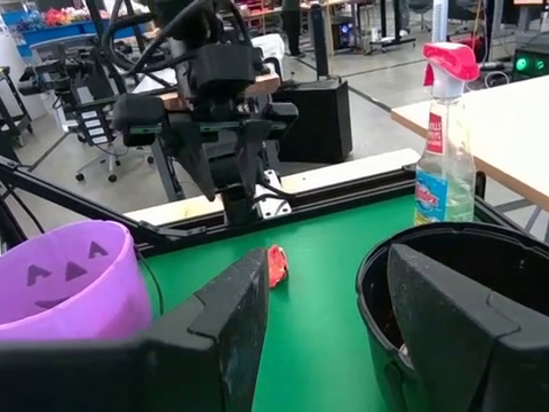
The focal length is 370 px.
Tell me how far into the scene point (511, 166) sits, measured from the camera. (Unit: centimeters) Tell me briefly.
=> Its depth is about 66.3 cm.
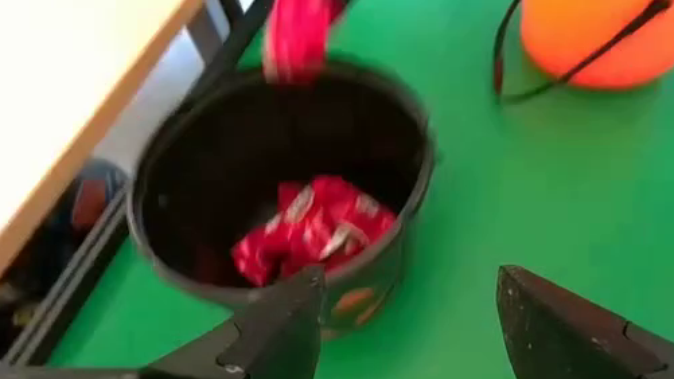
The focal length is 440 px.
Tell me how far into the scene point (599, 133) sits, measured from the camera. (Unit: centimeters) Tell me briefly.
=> Its depth is about 38.4 cm.
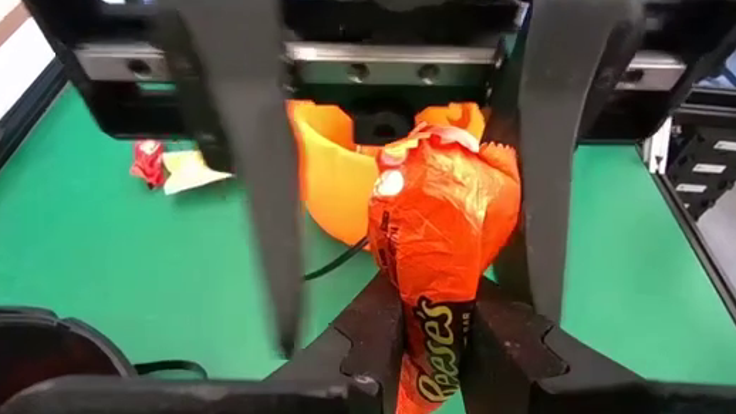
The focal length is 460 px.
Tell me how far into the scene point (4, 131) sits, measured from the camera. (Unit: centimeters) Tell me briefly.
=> Its depth is about 47.1 cm.
